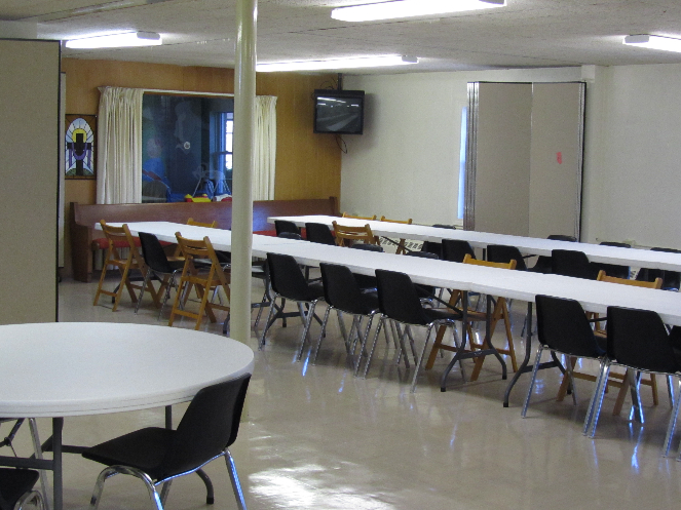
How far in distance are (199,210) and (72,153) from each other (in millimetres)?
1925

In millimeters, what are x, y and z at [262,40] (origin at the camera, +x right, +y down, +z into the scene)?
(-759, -2090, 8929)

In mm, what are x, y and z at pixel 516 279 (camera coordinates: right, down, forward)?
(1243, 175, 6458)

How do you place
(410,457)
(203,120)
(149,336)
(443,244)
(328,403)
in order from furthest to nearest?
(203,120)
(443,244)
(328,403)
(410,457)
(149,336)

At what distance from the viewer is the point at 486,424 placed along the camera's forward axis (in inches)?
223

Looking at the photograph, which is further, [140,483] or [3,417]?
[140,483]

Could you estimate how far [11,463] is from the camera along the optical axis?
3.58m

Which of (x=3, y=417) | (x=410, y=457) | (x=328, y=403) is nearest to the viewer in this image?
(x=3, y=417)

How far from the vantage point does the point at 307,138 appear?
558 inches

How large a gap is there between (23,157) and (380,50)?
408cm

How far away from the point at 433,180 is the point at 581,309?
7.83 meters

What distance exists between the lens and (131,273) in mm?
11390

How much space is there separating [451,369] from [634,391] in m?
1.48

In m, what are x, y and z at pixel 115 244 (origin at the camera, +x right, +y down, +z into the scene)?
(-2.66, -0.12, 10.94)

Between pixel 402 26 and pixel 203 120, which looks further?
pixel 203 120

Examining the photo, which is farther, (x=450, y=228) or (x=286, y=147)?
(x=286, y=147)

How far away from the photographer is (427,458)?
4.99 meters

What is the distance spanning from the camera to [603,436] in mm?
5472

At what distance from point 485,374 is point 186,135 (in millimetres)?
7257

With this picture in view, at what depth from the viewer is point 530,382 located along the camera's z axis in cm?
643

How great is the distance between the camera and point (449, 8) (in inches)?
240

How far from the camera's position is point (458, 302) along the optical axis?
785 centimetres

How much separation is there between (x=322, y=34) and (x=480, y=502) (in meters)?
5.11
